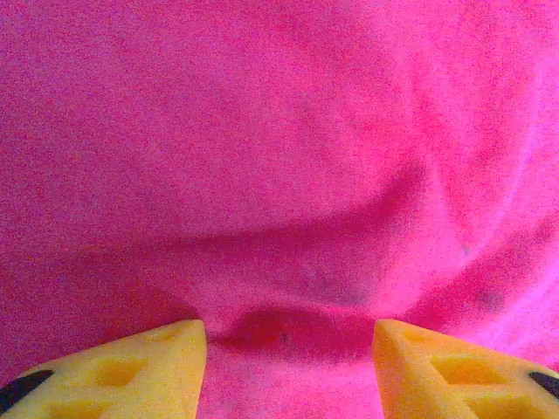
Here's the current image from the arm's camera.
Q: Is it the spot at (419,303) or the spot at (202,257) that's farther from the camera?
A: The spot at (419,303)
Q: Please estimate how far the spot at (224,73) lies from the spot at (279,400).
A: 9.5 cm
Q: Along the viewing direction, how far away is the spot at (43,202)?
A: 7.0 cm
